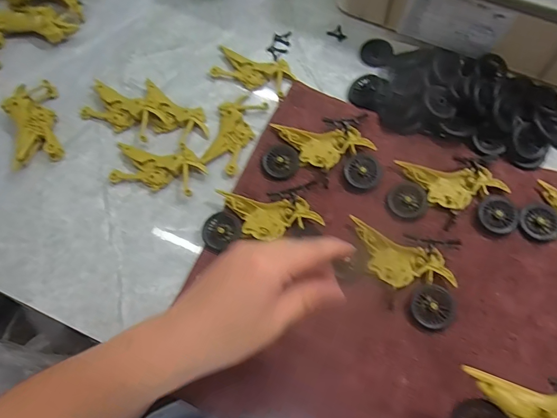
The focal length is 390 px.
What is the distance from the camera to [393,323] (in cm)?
34.5

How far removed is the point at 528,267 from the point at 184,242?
32.5cm

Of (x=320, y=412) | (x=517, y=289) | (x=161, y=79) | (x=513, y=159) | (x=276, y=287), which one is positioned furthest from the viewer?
(x=161, y=79)

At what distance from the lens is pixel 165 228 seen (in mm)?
394

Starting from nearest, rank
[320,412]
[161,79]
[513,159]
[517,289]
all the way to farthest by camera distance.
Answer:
[320,412], [517,289], [513,159], [161,79]

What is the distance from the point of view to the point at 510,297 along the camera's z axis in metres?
0.35

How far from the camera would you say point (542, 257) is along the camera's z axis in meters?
0.37

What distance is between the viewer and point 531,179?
1.288ft

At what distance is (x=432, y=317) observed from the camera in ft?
1.13

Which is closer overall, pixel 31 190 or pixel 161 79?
pixel 31 190

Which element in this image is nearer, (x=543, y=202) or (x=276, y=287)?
(x=276, y=287)

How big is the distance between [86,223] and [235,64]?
0.790ft

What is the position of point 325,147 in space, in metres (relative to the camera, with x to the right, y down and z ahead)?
(0.049, -0.064, 0.411)

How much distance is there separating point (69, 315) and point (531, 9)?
0.52m

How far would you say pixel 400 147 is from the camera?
0.41 meters

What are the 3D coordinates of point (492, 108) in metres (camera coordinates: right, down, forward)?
(0.215, -0.101, 0.396)

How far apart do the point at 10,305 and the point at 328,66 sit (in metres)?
0.81

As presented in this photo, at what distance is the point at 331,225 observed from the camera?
15.03 inches

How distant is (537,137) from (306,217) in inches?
9.88

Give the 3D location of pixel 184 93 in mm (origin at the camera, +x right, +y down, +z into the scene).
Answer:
(-109, -133, 459)

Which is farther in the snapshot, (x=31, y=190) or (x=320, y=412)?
(x=31, y=190)

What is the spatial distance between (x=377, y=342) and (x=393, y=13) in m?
0.36

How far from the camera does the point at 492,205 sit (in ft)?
1.24
